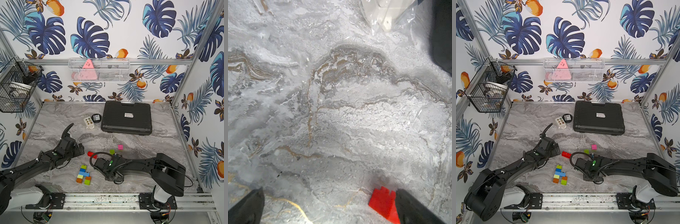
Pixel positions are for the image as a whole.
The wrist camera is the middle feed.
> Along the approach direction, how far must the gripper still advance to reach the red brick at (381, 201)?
29 millimetres
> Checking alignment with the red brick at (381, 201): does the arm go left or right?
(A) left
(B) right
(B) right
